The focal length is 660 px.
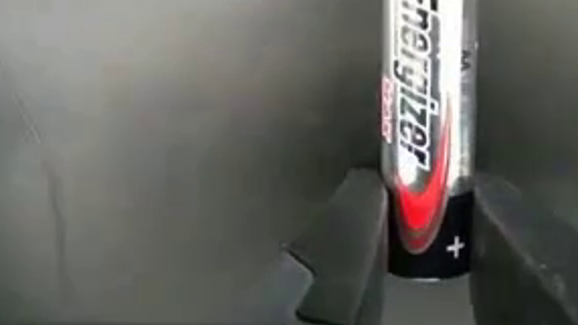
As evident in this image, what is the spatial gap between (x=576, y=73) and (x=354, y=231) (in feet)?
0.21

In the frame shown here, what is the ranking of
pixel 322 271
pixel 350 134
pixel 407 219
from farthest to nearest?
pixel 350 134
pixel 407 219
pixel 322 271

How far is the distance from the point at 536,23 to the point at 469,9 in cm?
3.2

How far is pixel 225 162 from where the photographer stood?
13.0 centimetres

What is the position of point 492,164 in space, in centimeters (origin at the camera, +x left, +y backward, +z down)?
(-3.9, -12.3, 0.0)

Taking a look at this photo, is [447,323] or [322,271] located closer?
[322,271]

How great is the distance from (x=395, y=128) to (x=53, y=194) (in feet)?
0.24

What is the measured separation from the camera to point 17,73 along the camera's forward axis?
5.19 inches

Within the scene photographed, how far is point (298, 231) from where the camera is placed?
131 mm

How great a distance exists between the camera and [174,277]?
0.14 metres

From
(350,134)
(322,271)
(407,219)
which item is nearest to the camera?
(322,271)

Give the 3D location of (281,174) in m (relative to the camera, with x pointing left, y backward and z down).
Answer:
(0.001, -0.129, 0.002)

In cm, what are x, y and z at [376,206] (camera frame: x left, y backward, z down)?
(-1.2, -9.0, 0.6)

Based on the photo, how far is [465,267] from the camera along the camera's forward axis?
0.10 metres

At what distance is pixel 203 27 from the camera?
0.12 metres

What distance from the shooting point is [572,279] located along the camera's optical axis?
0.07 metres

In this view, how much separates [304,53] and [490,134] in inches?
1.53

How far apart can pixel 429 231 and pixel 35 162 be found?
0.265 feet

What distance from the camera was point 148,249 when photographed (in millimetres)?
136

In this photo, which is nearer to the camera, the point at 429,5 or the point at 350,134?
the point at 429,5

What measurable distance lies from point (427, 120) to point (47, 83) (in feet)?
0.25

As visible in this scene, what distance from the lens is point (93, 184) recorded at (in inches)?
5.30

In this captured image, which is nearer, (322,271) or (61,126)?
(322,271)
